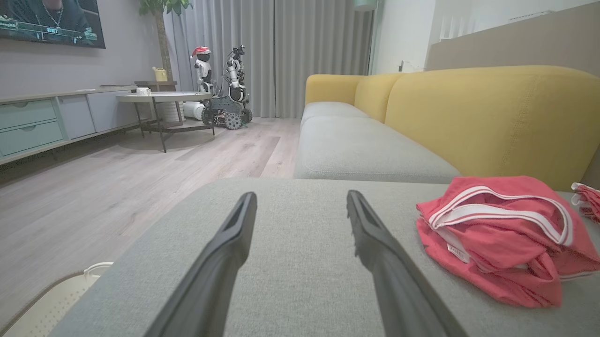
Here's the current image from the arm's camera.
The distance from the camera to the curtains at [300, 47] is 11 ft.
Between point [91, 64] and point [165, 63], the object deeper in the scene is point [165, 63].
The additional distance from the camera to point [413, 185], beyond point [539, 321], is 1 ft.
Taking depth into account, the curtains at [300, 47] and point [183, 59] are 6 ft apart.
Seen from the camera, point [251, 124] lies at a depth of 10 ft.
